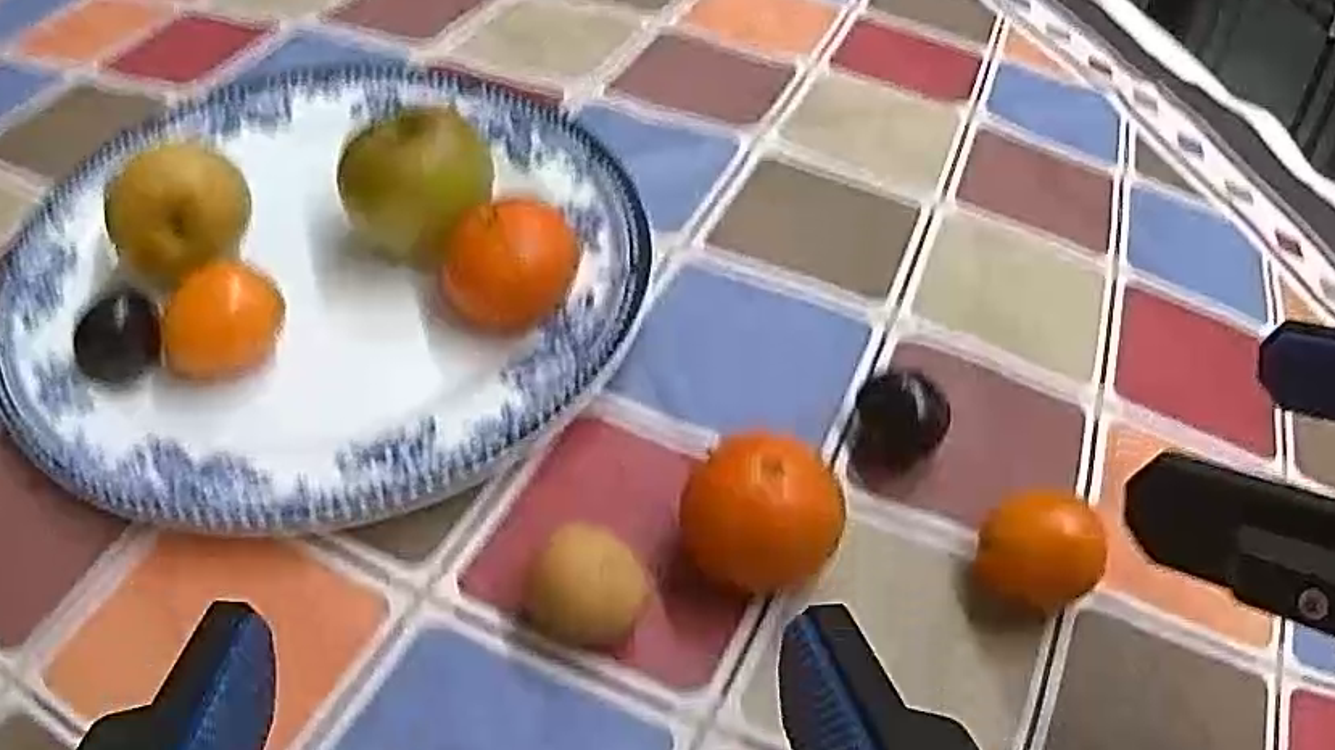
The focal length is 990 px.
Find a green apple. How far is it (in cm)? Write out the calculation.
Location: (417, 173)
Edges: (357, 233), (467, 122)
Apparent size = sqrt((467 - 357)^2 + (233 - 122)^2) = 156 px
Physical size: about 4.8 cm
Distance from the camera = focal length * physical size / apparent size = 990 * 4.8 / 156 = 30.5 cm
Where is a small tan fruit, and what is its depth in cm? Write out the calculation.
Location: (586, 586)
Edges: (556, 640), (617, 538)
Apparent size = sqrt((617 - 556)^2 + (640 - 538)^2) = 119 px
Physical size: about 2.7 cm
Distance from the camera = focal length * physical size / apparent size = 990 * 2.7 / 119 = 22.5 cm
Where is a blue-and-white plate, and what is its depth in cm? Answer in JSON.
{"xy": [380, 404], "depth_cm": 27.7}
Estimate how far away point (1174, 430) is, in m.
0.271
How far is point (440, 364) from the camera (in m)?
0.288
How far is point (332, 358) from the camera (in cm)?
29.1
